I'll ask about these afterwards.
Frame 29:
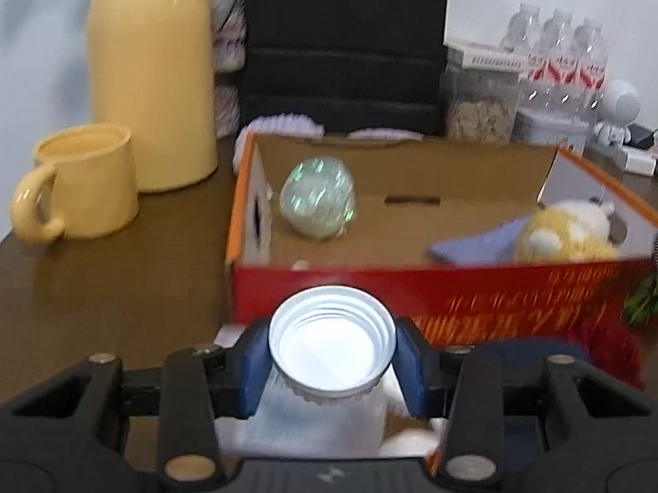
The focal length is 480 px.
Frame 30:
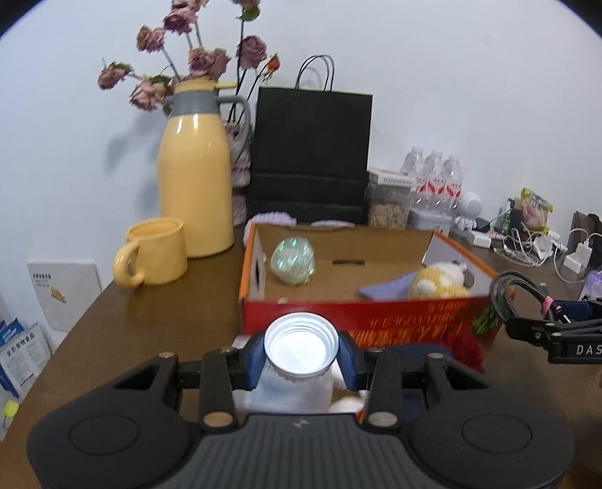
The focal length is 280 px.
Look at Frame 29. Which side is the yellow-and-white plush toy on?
right
